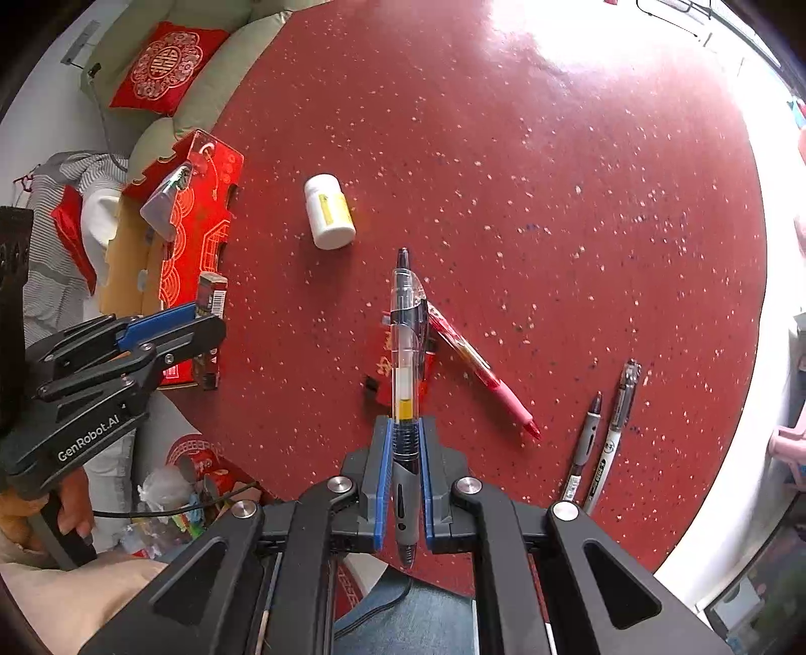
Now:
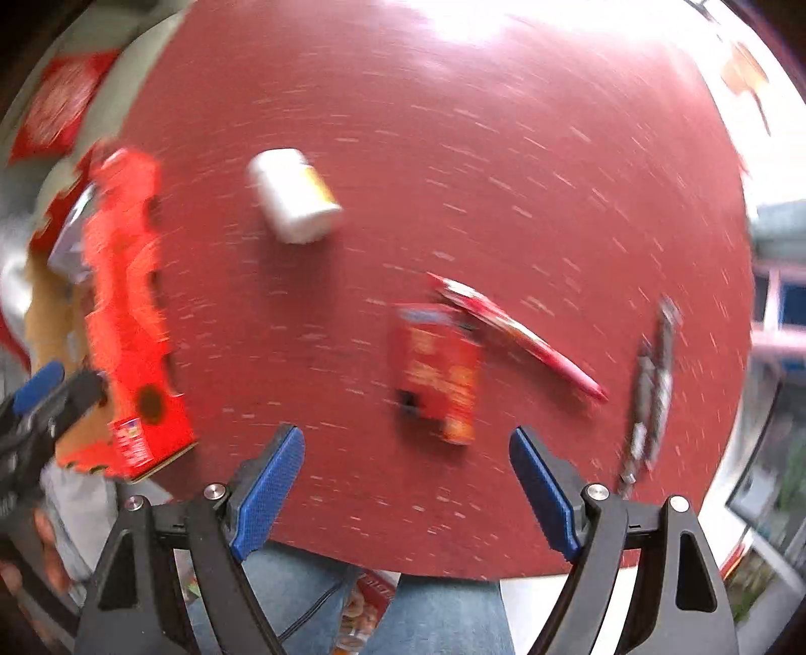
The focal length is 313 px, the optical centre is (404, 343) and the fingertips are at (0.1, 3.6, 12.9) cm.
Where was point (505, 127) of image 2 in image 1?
[509, 179]
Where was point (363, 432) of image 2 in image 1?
[335, 401]
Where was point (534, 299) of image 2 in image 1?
[493, 331]
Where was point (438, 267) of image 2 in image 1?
[419, 288]
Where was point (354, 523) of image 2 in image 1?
[310, 472]
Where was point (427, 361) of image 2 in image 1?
[389, 358]
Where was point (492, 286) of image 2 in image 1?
[457, 312]
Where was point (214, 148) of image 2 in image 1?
[286, 157]
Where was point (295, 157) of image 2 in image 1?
[335, 183]
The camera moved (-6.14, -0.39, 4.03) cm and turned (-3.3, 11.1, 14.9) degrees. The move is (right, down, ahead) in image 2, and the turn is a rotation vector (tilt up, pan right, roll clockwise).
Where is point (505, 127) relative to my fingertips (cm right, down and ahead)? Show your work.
In image 1: (509, 179)
Lens distortion: too large to triangulate
Depth ≈ 15.8 cm
Right of the camera ≈ 6.5 cm
Down from the camera ≈ -13.9 cm
From the fingertips = (right, down, depth) - fingertips = (6.5, -13.9, 15.8) - (0.1, 3.6, 12.9) = (6.4, -17.5, 2.9) cm
Is that point where the fingertips would close? no
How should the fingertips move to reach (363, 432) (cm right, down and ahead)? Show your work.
In image 1: (335, 401)
Lens distortion: small
Without the rotation = (335, 401) rotated by (3.3, -11.1, -14.9) degrees = (286, 410)
Shift in x = 286 - 363 = -77 px
Pixels from centre = 286 - 404 = -118 px
Depth = (focal length * move right - pixels from centre * move ahead) / shift = (313 * (-6.14) - (-118) * 4.03) / (-77) = (-1921.82 - (-475.54)) / (-77) = -1446.28 / (-77) = 18.8 cm
Right of the camera ≈ -2.5 cm
Down from the camera ≈ 5.5 cm
From the fingertips = (right, down, depth) - fingertips = (-2.5, 5.5, 18.8) - (0.1, 3.6, 12.9) = (-2.6, 1.9, 5.9) cm
Is that point where the fingertips would close? no
